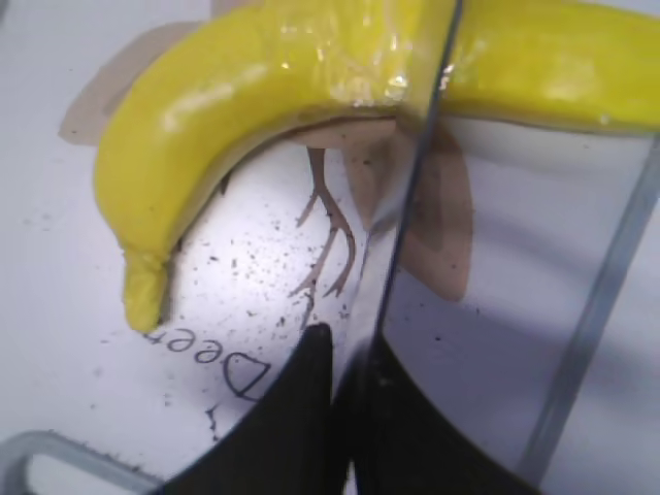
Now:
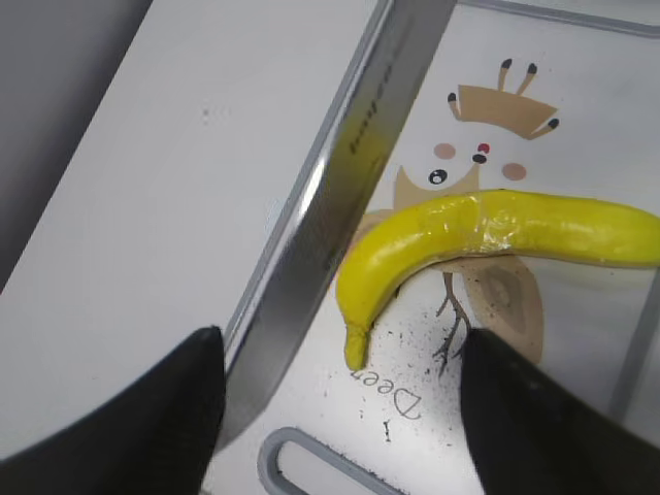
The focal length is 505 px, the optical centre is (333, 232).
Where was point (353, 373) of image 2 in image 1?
[146, 334]
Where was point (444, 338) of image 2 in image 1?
[311, 265]
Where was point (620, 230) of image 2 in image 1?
[636, 65]
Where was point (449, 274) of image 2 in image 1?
[319, 152]
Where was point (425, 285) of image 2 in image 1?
[277, 171]
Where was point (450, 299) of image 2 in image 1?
[320, 196]
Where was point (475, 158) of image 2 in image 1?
out of view
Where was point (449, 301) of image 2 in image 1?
[318, 200]
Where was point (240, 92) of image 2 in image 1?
out of view
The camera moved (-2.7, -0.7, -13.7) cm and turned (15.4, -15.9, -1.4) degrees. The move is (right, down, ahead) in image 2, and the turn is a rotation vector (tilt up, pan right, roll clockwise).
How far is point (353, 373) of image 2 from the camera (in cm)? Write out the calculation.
In image 1: (146, 334)
Lens distortion: small
With the camera's turn undone = (146, 334) rotated by (-15.4, 15.9, 1.4) degrees = (281, 473)
Shift in y = 473 − 373 = 100 px
Pixels from centre = 473 − 232 = 241 px
Depth = (focal length × move down − pixels from centre × move ahead) / shift = (505 × (-0.7) − 241 × (-13.7)) / 100 = (-353.5 − (-3301.7)) / 100 = 2948.2 / 100 = 29.5 cm
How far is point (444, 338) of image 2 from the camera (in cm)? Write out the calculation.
In image 1: (311, 265)
Lens distortion: small
With the camera's turn undone = (311, 265) rotated by (-15.4, 15.9, 1.4) degrees = (454, 412)
Shift in y = 412 − 338 = 74 px
Pixels from centre = 412 − 232 = 180 px
Depth = (focal length × move down − pixels from centre × move ahead) / shift = (505 × (-0.7) − 180 × (-13.7)) / 74 = (-353.5 − (-2466)) / 74 = 2112.5 / 74 = 28.5 cm
